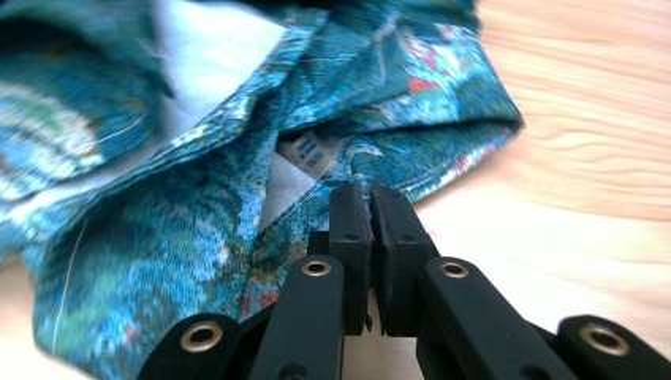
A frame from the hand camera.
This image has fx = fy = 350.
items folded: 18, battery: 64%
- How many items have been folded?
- 18 items
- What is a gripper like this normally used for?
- Grasping and holding objects
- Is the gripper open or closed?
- Closed, or nearly so
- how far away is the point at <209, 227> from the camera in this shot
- I'd say 0.096 m.
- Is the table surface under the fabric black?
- No, the surface is a light wood colour.
